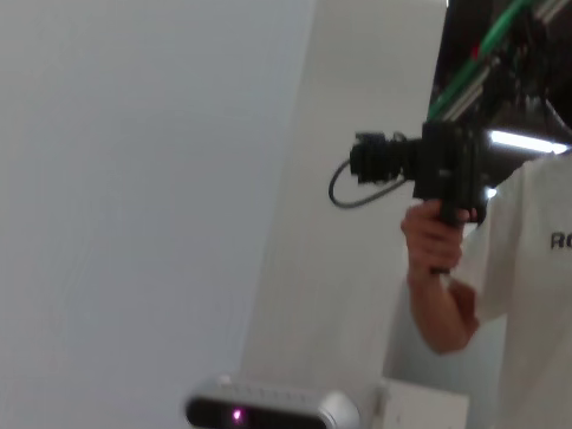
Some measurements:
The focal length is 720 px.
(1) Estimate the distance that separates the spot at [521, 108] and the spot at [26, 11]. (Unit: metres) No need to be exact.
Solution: It comes to 0.81 m.
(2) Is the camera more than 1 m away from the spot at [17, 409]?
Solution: no
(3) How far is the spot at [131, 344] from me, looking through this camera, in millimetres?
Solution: Roughly 745 mm.
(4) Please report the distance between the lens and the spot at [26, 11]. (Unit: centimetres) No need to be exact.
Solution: The depth is 80 cm.
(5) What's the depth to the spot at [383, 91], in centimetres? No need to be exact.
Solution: Looks like 187 cm.
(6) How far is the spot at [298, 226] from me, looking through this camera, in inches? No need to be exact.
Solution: Depth: 69 in.
